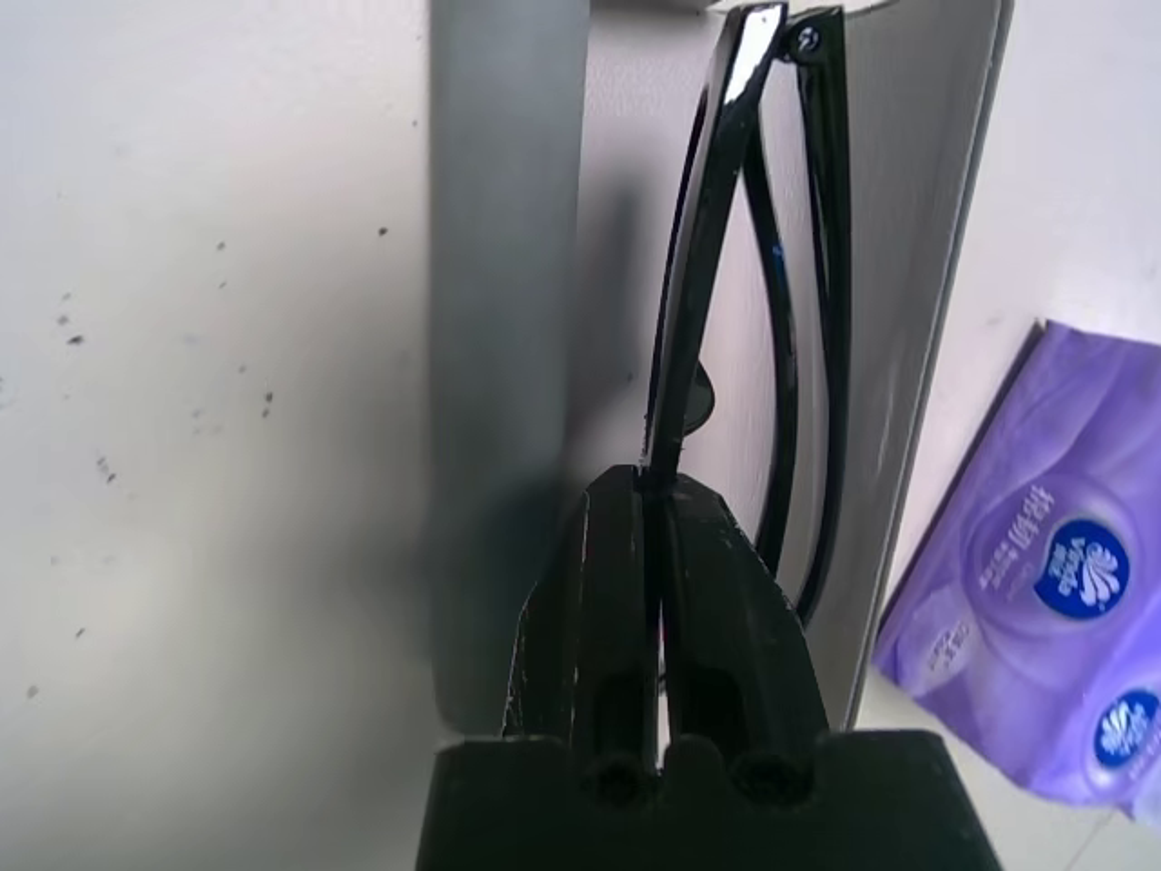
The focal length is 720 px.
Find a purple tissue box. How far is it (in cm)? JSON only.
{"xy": [1022, 634], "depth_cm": 19.2}
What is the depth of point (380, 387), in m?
0.15
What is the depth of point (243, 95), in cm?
12.3
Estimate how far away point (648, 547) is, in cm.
11.1
